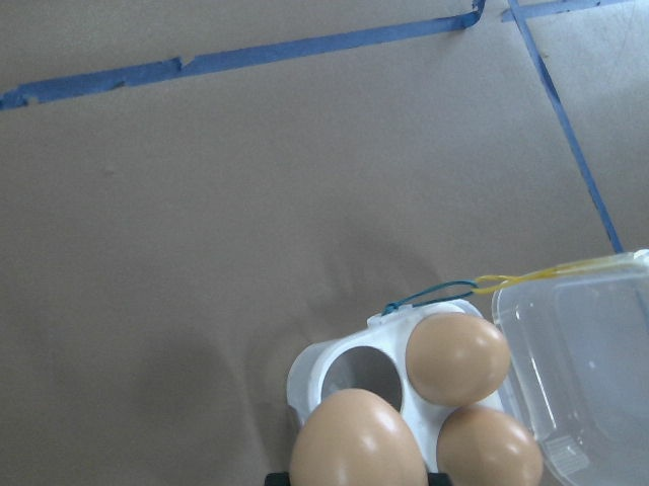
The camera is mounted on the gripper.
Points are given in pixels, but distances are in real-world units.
The point at (348, 200) lies at a distance from the point at (470, 108) of about 12.3 centimeters.
From the viewpoint of this photo, the point at (470, 108) is 31.9 centimeters away.
In this image, the depth of the point at (386, 297) is roughly 26.0 centimeters.
In the real scene, the point at (386, 297) and the point at (238, 450) are separated by 10.8 centimeters, point to point.
The depth at the point at (218, 260) is 22.4 centimeters.
